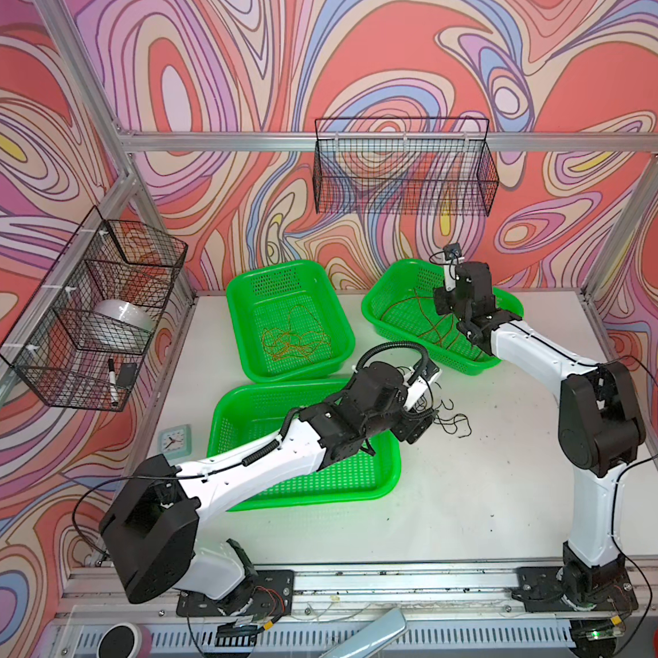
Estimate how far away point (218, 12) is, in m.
0.769
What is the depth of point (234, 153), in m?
0.969
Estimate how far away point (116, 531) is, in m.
0.442
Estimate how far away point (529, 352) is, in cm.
64.0
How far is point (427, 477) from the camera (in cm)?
88.9
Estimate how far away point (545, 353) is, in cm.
62.1
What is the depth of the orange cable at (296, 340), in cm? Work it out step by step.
Edges: (272, 357), (319, 323)
True size ≈ 15.6 cm
Apparent size = sqrt((319 - 272)^2 + (357 - 323)^2) = 58 px
Focal length ≈ 420 px
Depth = focal length * true size / apparent size = 420 * 15.6 / 58 = 113.0 cm
